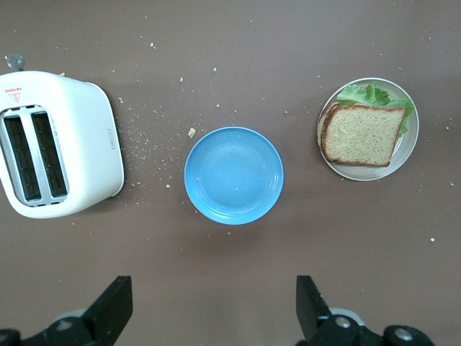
### how far should the hand go to the side and up or down to be in front of the toaster at 61,163
Left: 24.7 cm; up: 5.8 cm

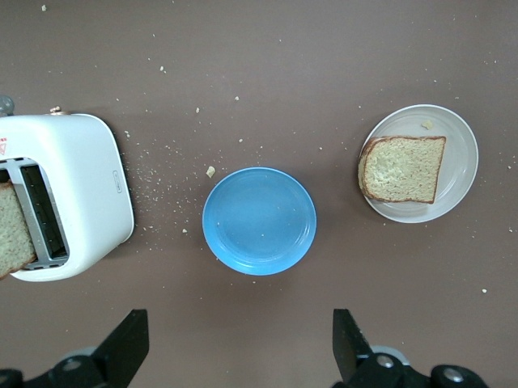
### how far should the hand go to the side and up or down to be in front of the toaster at 60,159
Left: 24.3 cm; up: 9.0 cm

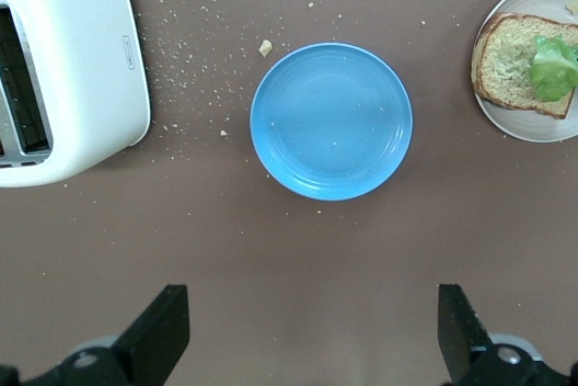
### how far should the hand go to the side and up or down to be in front of the slice at 505,46
Right: 19.5 cm; up: 13.2 cm

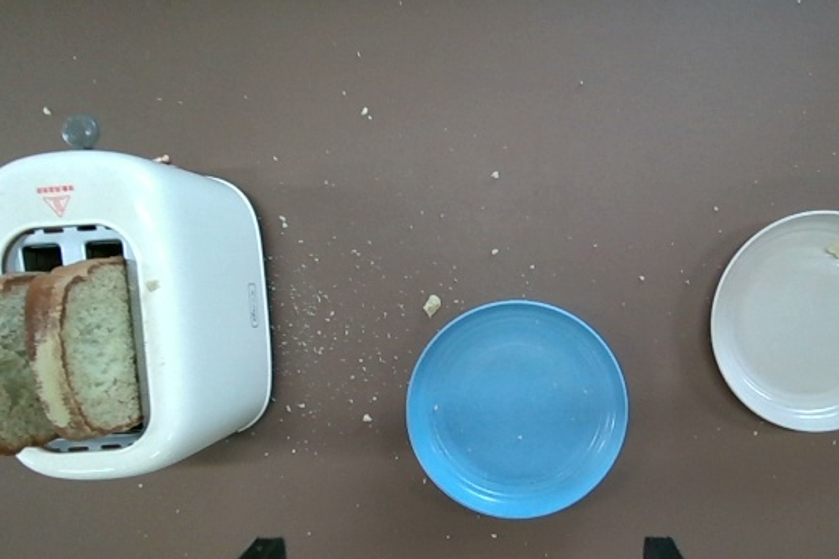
### how far should the hand go to the side and up or down to be in front of the toaster at 185,230
Left: 21.2 cm; up: 10.3 cm

